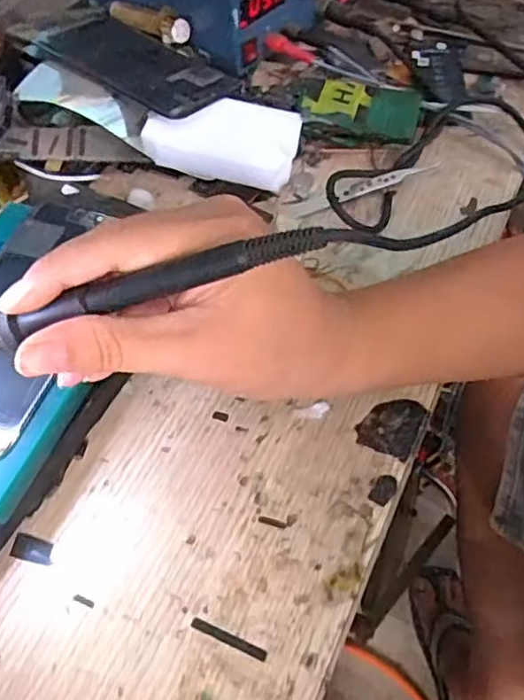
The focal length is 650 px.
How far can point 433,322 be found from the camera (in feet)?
1.02

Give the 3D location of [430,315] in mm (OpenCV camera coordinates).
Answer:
(82, -18, 311)

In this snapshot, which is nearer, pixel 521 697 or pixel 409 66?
pixel 409 66

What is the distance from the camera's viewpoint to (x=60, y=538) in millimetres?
332

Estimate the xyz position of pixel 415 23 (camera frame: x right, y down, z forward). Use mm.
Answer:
(127, -270, 508)

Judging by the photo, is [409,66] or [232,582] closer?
[232,582]

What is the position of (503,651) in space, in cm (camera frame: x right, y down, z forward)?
(28.3, 34.5, 77.6)

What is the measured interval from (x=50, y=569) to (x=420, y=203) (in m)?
0.30

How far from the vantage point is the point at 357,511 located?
0.33 m

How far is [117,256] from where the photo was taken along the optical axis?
0.856 feet

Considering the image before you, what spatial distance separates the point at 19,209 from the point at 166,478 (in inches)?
7.34

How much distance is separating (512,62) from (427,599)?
0.76 meters

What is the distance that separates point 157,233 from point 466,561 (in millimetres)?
623

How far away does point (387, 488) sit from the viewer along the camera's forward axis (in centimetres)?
33.2

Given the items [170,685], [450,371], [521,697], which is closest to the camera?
[170,685]

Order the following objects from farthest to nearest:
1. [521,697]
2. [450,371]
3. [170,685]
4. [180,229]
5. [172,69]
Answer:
[521,697], [172,69], [450,371], [170,685], [180,229]

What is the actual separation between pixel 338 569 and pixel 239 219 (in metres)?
0.17

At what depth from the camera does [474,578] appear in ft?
2.46

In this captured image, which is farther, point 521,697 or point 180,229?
point 521,697

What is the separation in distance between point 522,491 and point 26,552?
1.503ft

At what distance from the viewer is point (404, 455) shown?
338 millimetres

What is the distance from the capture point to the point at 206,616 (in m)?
0.31

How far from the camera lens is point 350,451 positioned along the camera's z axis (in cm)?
34.2
